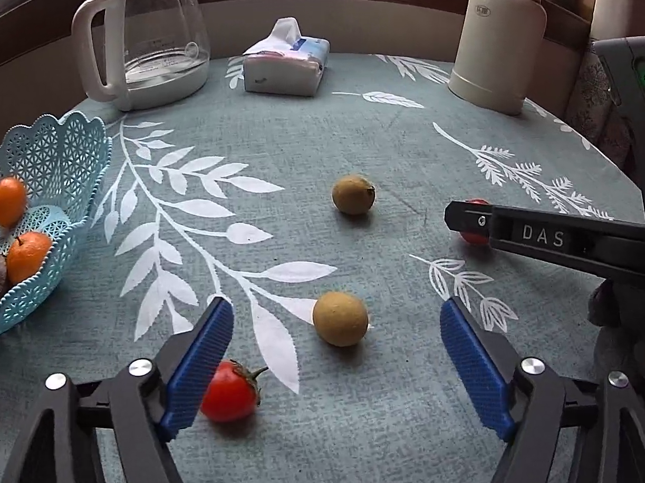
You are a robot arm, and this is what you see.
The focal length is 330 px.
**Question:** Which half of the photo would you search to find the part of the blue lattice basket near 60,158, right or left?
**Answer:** Left.

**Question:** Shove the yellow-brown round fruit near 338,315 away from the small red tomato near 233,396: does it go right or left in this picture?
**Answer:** Right.

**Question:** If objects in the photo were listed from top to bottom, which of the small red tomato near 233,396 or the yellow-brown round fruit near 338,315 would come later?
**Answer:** The small red tomato.

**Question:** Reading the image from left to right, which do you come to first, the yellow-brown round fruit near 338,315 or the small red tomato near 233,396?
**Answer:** The small red tomato.

